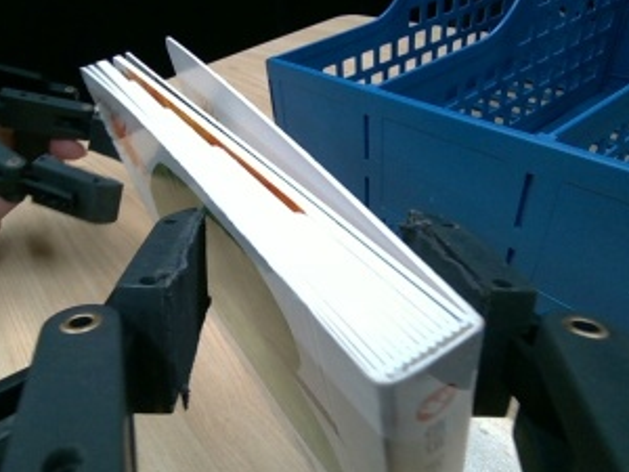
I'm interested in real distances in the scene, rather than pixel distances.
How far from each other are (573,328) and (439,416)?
0.083 ft

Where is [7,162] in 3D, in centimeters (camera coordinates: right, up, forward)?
(-13.4, 3.2, 18.4)

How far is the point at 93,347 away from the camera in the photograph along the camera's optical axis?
0.06 m

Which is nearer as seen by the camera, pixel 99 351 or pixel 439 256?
pixel 99 351

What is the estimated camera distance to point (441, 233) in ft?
0.32

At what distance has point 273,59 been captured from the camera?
25.9 centimetres

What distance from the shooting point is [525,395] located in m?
0.08

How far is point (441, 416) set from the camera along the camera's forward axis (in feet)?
0.26

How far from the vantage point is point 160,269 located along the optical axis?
3.06 inches

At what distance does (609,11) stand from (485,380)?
35.1cm

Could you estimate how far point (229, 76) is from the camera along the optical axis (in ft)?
1.67

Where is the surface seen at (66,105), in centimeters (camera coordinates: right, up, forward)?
(-14.0, 7.3, 24.2)

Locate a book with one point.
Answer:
[275,252]

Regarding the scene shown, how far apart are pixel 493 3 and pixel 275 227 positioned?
14.83 inches

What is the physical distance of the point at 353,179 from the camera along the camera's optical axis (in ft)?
0.83

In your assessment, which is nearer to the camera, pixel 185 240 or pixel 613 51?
pixel 185 240

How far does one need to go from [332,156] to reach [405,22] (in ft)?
0.45

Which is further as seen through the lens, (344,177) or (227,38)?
(227,38)
